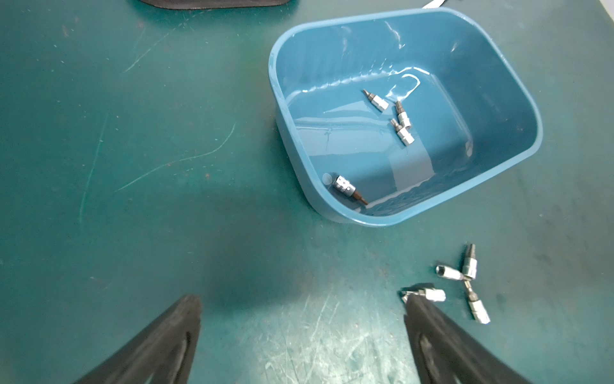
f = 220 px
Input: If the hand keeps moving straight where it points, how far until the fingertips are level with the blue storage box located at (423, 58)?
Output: roughly 0.235 m
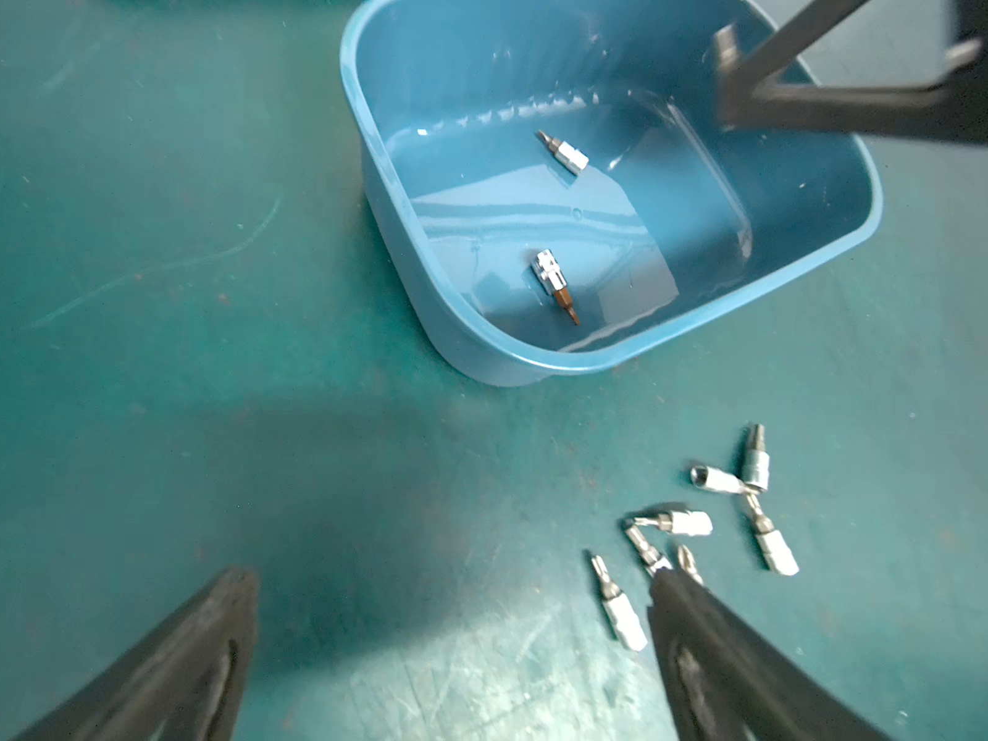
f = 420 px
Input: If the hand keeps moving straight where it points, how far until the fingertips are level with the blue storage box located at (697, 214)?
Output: roughly 0.199 m
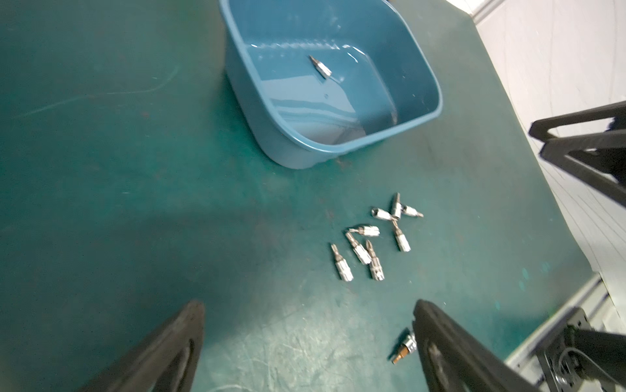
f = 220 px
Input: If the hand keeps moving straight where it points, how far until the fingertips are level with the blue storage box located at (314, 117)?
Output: roughly 0.183 m
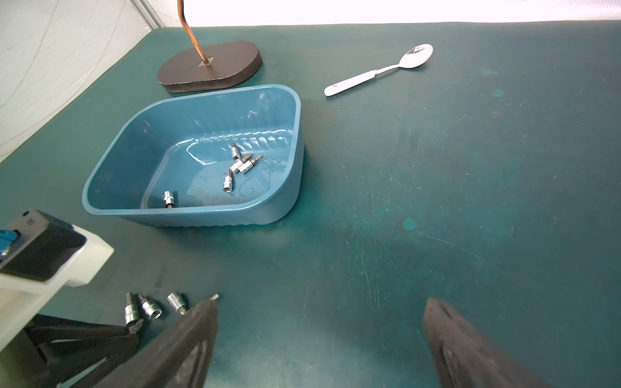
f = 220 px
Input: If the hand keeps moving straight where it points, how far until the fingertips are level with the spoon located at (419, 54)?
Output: roughly 0.358 m
